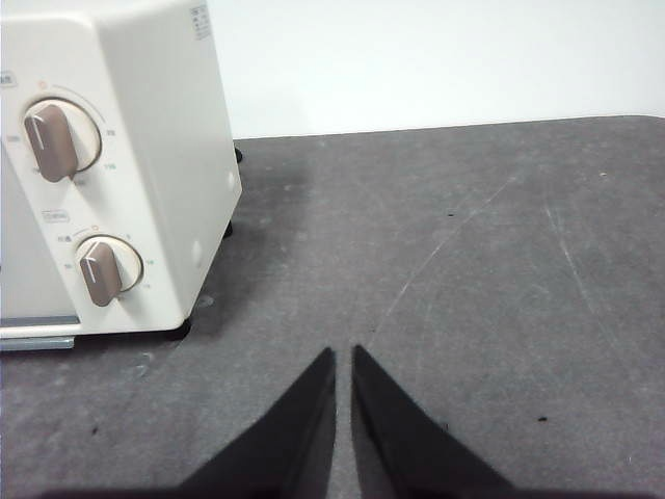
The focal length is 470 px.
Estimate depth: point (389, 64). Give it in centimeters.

67.1 cm

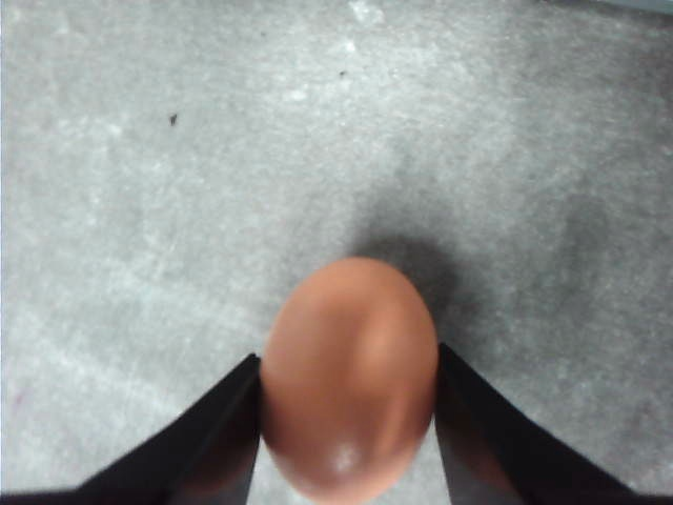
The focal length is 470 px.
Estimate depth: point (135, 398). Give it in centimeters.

15.5 cm

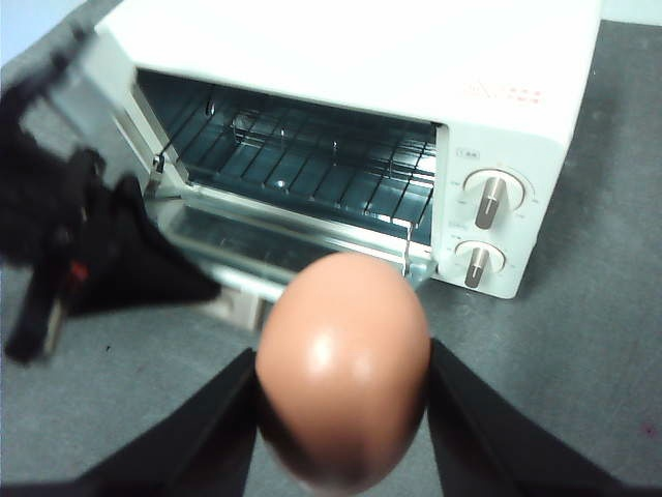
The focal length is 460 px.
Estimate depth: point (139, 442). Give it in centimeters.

7.7 cm

